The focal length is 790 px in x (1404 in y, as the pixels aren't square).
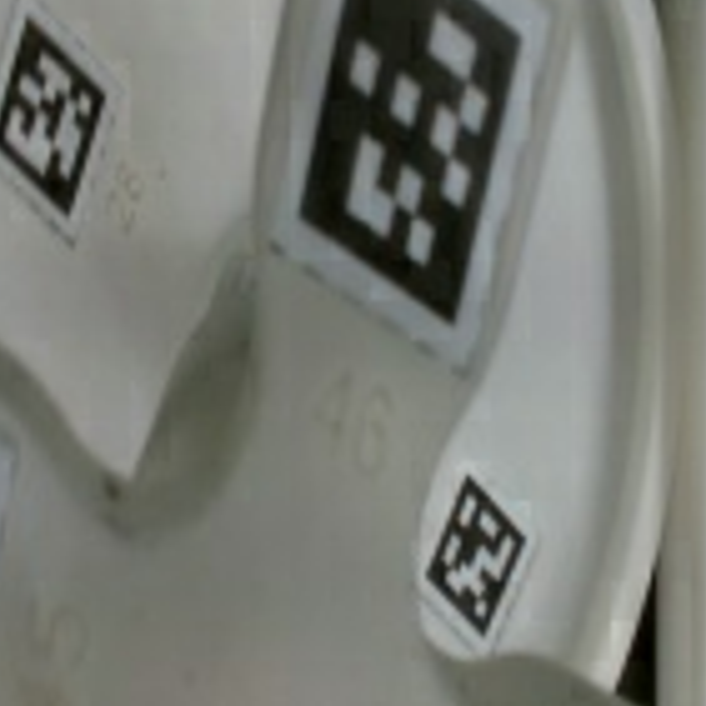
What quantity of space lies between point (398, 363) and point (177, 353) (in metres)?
0.125

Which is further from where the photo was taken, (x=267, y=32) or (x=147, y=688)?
(x=267, y=32)

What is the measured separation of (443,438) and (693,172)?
0.119 metres

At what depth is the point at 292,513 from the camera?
0.088 meters

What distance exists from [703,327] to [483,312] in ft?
0.380

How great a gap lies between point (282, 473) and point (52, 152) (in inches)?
5.11

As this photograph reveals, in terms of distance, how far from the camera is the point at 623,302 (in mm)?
204

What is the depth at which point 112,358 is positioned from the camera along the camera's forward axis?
7.99 inches

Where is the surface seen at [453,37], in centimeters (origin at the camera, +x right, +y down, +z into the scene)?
(1.1, -1.9, 8.6)

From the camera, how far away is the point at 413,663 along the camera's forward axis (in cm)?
9.4

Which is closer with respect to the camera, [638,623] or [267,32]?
[267,32]

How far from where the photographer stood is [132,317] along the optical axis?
202mm

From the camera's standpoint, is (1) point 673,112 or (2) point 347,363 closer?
(2) point 347,363

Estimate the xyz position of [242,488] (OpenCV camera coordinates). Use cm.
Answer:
(-1.2, 0.8, 8.7)

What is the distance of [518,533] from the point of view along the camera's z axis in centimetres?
21.5

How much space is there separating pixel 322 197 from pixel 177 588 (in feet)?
0.094

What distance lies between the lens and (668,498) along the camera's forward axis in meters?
0.206

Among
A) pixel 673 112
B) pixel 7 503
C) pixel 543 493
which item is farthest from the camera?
pixel 543 493

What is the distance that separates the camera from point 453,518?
0.214 metres

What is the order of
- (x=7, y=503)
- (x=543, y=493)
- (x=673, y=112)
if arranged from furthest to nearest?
(x=543, y=493) → (x=673, y=112) → (x=7, y=503)

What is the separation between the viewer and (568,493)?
0.214m

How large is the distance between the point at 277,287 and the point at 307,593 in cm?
2.0

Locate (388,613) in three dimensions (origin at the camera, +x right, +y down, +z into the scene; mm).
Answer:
(4, 17, 92)
